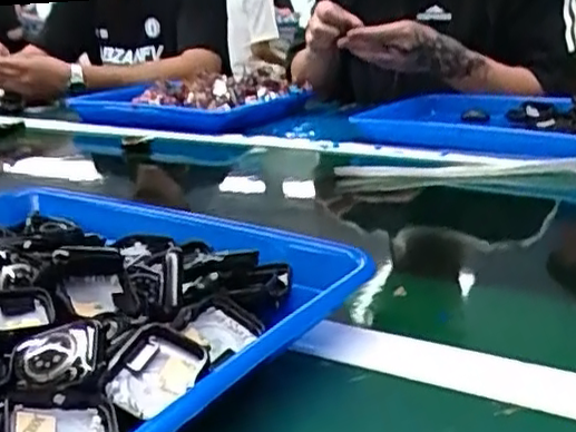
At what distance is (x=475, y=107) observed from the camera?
102.9cm

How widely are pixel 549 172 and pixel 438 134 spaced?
0.145 metres

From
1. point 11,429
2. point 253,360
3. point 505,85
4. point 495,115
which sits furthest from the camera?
point 505,85

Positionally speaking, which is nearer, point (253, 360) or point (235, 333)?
point (253, 360)

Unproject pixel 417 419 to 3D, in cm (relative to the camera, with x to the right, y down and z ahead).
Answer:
(6.0, 9.5, 33.5)

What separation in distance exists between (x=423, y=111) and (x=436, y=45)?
0.100 metres

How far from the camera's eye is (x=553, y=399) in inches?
14.11

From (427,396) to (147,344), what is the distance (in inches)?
5.31

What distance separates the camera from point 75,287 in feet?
1.299

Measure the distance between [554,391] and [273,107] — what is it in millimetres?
1044

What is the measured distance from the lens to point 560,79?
119.3cm

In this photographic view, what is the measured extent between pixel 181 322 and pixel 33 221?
8.97 inches

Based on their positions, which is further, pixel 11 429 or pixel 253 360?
pixel 253 360

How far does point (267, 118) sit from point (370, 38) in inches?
18.42

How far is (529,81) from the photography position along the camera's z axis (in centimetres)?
116.2

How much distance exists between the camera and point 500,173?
0.758m

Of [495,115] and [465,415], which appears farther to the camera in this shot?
[495,115]

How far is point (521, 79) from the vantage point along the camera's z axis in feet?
3.774

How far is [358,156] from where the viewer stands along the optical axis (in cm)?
99.5

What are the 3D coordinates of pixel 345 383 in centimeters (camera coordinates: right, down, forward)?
(2.9, 8.5, 36.2)

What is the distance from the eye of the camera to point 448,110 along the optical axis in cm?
108.1

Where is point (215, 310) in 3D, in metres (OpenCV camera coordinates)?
(-0.036, 0.047, 0.358)

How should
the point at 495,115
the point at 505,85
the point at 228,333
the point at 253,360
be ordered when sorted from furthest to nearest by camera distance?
the point at 505,85 → the point at 495,115 → the point at 228,333 → the point at 253,360
